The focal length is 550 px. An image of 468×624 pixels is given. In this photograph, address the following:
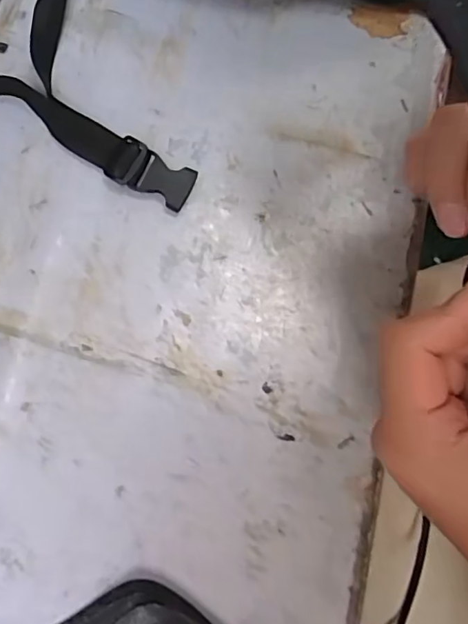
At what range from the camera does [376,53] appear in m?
0.406

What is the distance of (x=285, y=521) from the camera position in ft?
1.085

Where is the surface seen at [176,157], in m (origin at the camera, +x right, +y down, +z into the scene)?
(-0.040, -0.109, 0.367)

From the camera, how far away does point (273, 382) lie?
0.346 meters

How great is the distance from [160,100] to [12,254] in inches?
6.01

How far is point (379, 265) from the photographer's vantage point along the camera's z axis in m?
0.366

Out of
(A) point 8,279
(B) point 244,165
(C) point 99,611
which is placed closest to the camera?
(C) point 99,611

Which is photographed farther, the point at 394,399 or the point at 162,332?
the point at 162,332

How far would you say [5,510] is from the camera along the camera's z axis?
314mm

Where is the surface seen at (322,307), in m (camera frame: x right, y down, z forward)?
(0.053, -0.006, 0.356)

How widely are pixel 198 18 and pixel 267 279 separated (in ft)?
0.694

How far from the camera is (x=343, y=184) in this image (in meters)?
0.376

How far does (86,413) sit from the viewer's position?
329 millimetres

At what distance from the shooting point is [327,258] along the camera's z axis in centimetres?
36.2

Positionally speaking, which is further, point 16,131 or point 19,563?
point 16,131

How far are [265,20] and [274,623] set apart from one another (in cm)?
39.3

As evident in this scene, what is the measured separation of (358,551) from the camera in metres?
0.334

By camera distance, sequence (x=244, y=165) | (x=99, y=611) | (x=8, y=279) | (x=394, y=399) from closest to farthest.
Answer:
(x=394, y=399), (x=99, y=611), (x=8, y=279), (x=244, y=165)

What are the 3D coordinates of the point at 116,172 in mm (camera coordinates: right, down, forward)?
(-78, -94, 346)

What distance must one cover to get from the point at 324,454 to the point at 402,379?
0.129 meters

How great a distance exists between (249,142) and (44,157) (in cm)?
14.5

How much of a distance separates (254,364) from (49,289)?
0.448 feet
